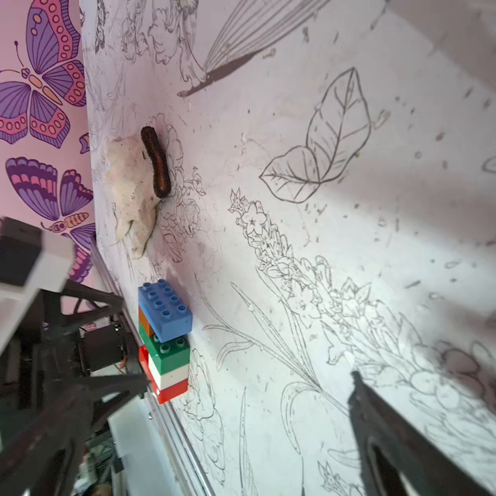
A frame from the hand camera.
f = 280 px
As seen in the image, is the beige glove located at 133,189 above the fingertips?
Yes.

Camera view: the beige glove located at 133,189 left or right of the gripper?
Left.

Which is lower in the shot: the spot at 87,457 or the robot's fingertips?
The spot at 87,457.

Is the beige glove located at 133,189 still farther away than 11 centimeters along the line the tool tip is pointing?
Yes.

